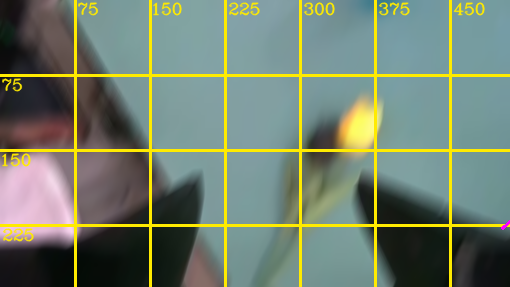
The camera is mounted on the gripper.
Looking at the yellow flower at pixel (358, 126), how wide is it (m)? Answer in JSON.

{"result_m": 0.04}

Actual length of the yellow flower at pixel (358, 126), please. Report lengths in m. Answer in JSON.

{"result_m": 0.06}

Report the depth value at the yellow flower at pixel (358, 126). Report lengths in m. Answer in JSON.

{"result_m": 0.26}

